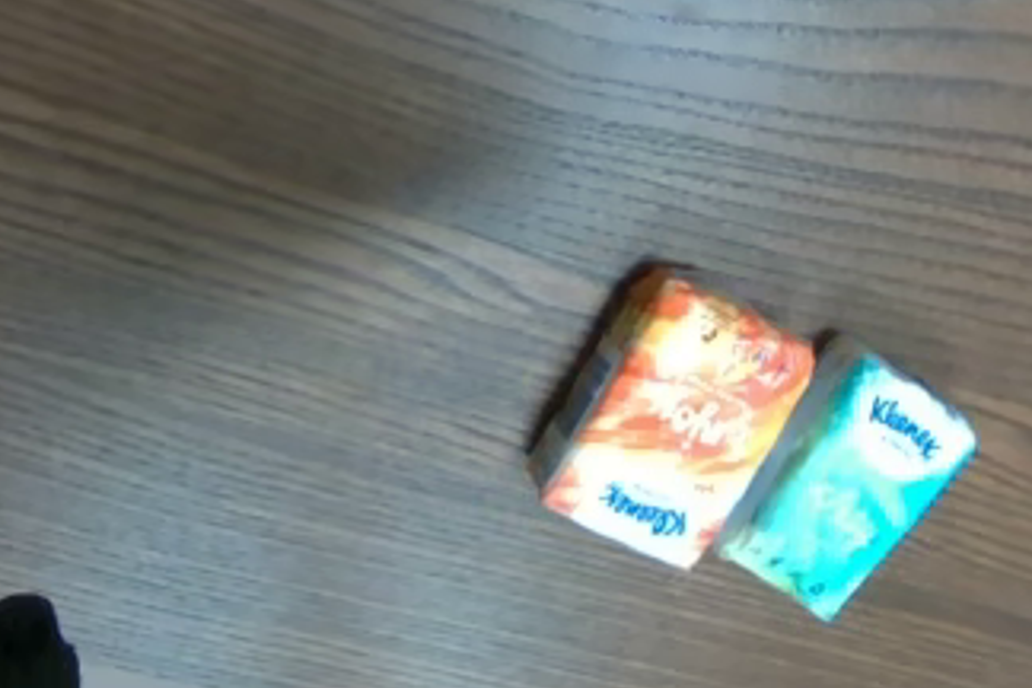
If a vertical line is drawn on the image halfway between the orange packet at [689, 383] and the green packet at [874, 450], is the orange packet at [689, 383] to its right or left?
Left.

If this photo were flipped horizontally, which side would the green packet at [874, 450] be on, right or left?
Left.

